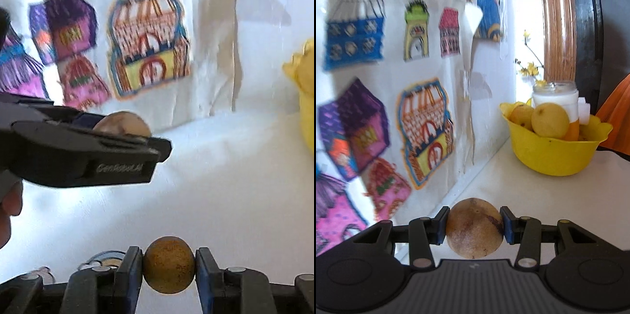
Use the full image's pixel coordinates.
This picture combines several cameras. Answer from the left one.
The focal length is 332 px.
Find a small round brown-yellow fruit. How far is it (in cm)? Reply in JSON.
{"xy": [168, 265], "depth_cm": 12.9}
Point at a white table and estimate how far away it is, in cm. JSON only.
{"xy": [253, 191], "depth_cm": 32.2}
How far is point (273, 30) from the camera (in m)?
0.34
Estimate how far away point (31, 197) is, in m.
0.34
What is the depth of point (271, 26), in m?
0.33
